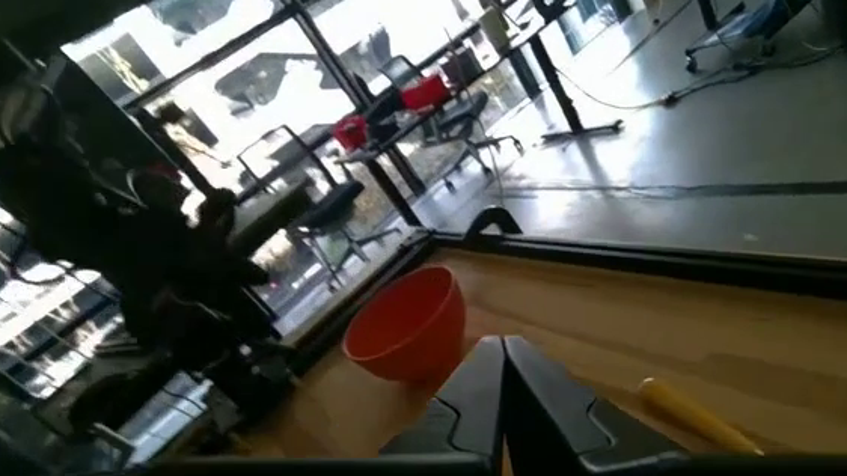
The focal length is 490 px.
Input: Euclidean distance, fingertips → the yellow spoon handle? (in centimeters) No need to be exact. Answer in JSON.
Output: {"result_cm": 30}
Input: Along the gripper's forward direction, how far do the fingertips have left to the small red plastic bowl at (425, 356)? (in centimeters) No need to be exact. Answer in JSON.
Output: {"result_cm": 35}
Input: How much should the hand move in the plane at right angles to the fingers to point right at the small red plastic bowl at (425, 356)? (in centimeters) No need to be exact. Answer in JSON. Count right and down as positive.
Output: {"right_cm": -5, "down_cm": 21}
